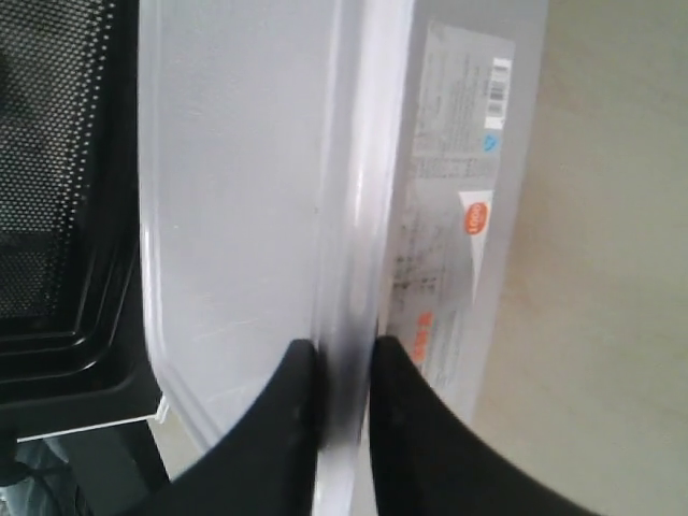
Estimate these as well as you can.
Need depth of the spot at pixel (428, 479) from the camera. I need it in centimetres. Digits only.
6.6
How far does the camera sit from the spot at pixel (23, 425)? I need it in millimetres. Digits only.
267
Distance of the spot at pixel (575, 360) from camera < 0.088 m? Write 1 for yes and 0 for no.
0
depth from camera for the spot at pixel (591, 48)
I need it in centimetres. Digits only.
14.7
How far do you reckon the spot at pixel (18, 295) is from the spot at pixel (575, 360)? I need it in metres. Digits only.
0.242
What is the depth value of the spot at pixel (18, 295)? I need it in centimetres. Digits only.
25.3
